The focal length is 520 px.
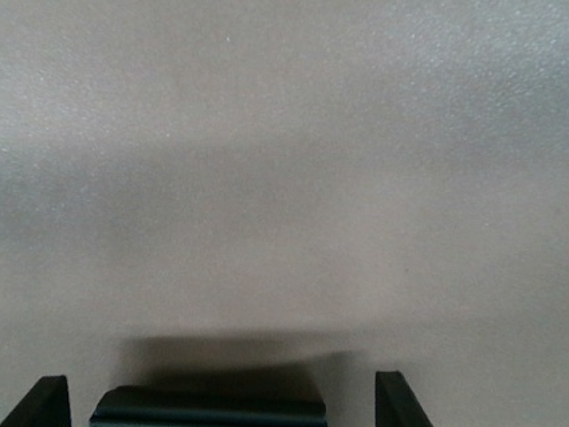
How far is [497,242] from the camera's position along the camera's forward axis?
159mm

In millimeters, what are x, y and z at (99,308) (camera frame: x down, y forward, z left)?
(30, 164, 59)

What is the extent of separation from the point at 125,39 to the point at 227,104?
36mm

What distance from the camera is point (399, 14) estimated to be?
0.148 m

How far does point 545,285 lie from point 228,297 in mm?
96

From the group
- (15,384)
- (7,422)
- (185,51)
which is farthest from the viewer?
(15,384)

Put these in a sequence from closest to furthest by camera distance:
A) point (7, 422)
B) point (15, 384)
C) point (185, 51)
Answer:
point (7, 422)
point (185, 51)
point (15, 384)

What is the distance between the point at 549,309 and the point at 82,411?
0.499ft

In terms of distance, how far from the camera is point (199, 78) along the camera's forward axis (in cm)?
15.1

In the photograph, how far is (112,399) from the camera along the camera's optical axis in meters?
0.158

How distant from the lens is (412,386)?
16.7 cm

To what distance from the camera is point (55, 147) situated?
6.10 inches

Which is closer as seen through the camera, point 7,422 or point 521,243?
point 7,422

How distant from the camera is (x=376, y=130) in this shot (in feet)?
0.503

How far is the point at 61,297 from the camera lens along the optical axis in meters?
0.164

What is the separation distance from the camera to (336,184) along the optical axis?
156mm

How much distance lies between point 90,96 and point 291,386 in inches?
4.32

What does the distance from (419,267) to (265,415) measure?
0.208 feet

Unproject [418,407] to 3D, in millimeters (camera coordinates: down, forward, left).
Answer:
(47, 129, -32)

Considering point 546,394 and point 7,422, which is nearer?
point 7,422

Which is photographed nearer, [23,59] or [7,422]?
[7,422]

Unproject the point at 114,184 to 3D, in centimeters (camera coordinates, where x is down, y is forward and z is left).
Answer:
(-0.9, 15.7, 5.2)
